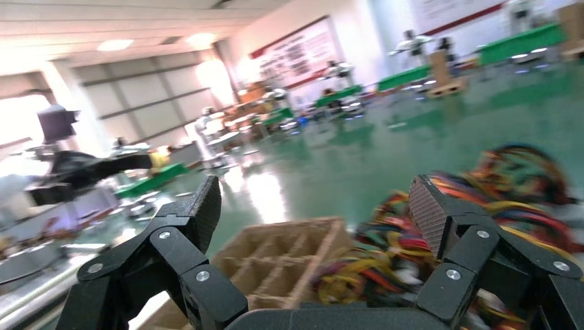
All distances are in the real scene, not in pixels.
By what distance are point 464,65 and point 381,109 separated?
2.058m

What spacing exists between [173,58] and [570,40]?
879.1 centimetres

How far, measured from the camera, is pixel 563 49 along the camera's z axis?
16.463ft

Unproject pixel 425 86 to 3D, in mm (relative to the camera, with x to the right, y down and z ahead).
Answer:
(2961, -1859, 6789)

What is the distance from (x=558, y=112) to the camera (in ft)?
11.227

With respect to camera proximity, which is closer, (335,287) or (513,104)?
(335,287)

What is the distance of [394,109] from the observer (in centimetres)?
657.2

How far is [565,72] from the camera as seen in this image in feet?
15.259

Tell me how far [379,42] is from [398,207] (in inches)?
301.85

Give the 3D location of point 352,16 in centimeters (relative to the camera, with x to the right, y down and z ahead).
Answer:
(141.0, -371.6, 733.2)

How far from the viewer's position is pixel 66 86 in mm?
6249

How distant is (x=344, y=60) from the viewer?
308.09 inches

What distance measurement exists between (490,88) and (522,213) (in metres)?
6.208

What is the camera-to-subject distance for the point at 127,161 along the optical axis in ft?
1.442

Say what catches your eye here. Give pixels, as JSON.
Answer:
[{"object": "blurred wires", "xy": [405, 254]}]

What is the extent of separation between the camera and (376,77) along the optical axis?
7.631 m

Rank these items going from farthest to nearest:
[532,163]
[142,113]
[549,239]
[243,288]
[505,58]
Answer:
[142,113], [505,58], [243,288], [532,163], [549,239]

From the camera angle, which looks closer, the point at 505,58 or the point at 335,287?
the point at 335,287
